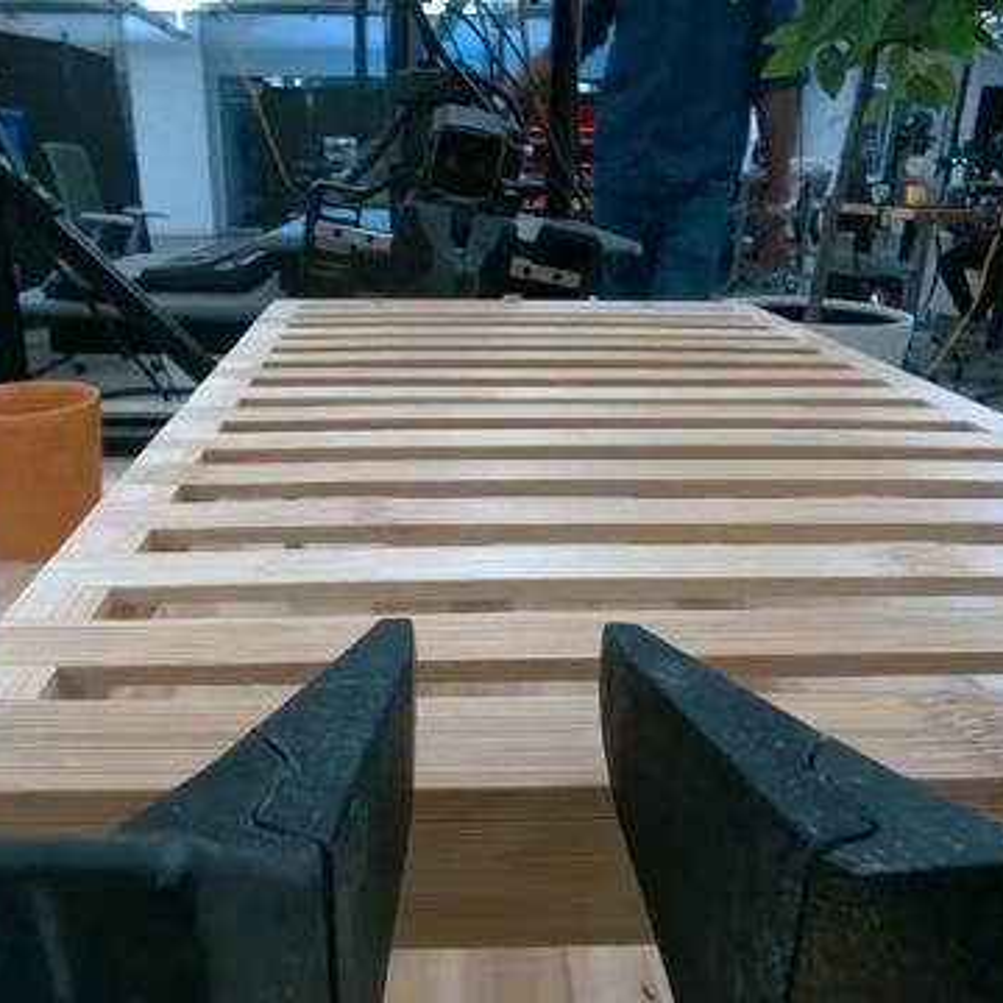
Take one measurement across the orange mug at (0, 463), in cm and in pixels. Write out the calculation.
Real size ~ 11.6 cm
Opposite edges: (0, 385), (0, 558)
Size in pixels = 558 - 385 = 173 px
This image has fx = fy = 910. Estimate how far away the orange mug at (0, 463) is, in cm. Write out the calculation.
Distance from the camera = focal length * real size / size in pixels = 910 * 11.6 / 173 = 61.0 cm
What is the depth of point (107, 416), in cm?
90.1
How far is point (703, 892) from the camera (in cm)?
8.4
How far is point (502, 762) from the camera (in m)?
0.114
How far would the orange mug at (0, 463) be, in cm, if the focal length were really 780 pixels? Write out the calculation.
Distance from the camera = focal length * real size / size in pixels = 780 * 11.6 / 173 = 52.3 cm
